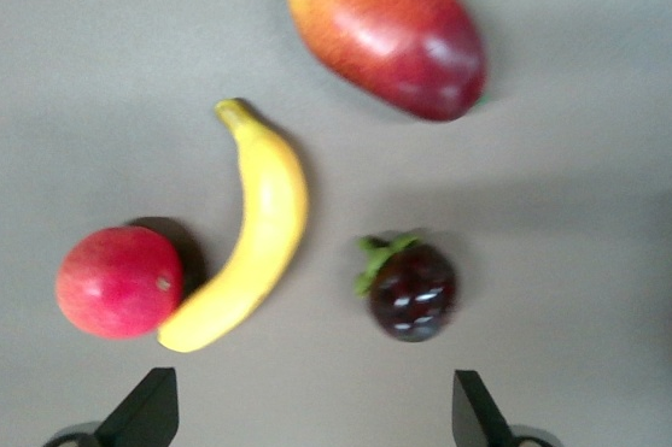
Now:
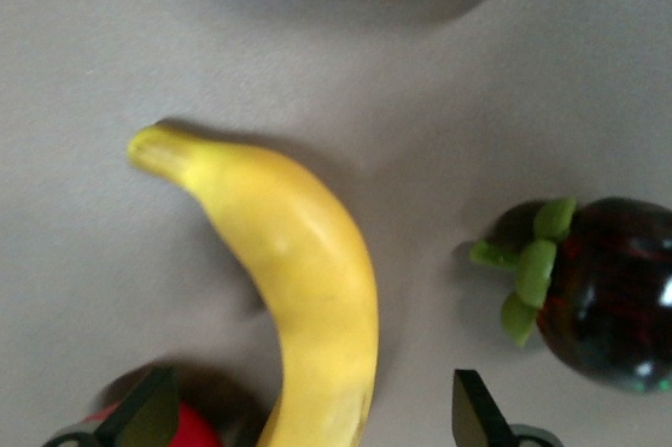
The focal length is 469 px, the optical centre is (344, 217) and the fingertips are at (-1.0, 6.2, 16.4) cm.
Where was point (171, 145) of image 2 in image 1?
[238, 114]
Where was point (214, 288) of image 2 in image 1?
[220, 193]
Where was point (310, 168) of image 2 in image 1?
[300, 159]
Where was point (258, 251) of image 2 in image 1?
[254, 184]
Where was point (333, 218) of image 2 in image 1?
[298, 188]
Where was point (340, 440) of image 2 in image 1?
[247, 298]
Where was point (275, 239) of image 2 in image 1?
[265, 182]
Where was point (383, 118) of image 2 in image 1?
[346, 153]
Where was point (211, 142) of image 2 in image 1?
[258, 122]
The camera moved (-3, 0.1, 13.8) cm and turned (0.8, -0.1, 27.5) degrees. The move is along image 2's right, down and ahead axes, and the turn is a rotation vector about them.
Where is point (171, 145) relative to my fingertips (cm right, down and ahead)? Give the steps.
In image 1: (238, 114)
Lens distortion: small
With the camera's turn undone = (238, 114) rotated by (-0.8, 0.1, -27.5) degrees = (205, 181)
Parallax in y = 181 - 145 = 36 px
Pixels from centre = 181 - 217 = -36 px
Depth = (focal length · move down - pixels from centre · move ahead) / parallax = (469 · 0.1 - (-36) · 13.8) / 36 = (46.9 - (-496.8)) / 36 = 543.7 / 36 = 15.1 cm
Right of the camera = (x - centre x) · depth / focal length = (171 - 344) · 15.1 / 469 = -5.6 cm
Down from the camera = (y - centre y) · depth / focal length = (145 - 217) · 15.1 / 469 = -2.3 cm
Offset = (right, down, depth) - fingertips = (-5.6, -2.3, 15.1) - (-1.0, 6.2, 16.4) = (-4.6, -8.5, -1.3) cm
Between the fingers? no
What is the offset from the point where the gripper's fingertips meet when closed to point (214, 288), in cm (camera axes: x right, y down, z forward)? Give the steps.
In image 1: (220, 193)
Lens distortion: small
With the camera's turn undone = (220, 193) rotated by (-0.8, 0.1, -27.5) degrees = (225, 259)
Parallax in y = 259 - 288 = -29 px
Pixels from centre = 259 - 217 = 42 px
Depth = (focal length · move down - pixels from centre · move ahead) / parallax = (469 · 0.1 - 42 · 13.8) / (-29) = (46.9 - 579.6) / (-29) = -532.7 / (-29) = 18.4 cm
Right of the camera = (x - centre x) · depth / focal length = (214 - 344) · 18.4 / 469 = -5.1 cm
Down from the camera = (y - centre y) · depth / focal length = (288 - 217) · 18.4 / 469 = 2.8 cm
Offset = (right, down, depth) - fingertips = (-5.1, 2.8, 18.4) - (-1.0, 6.2, 16.4) = (-4.1, -3.4, 2.0) cm
Between the fingers? no
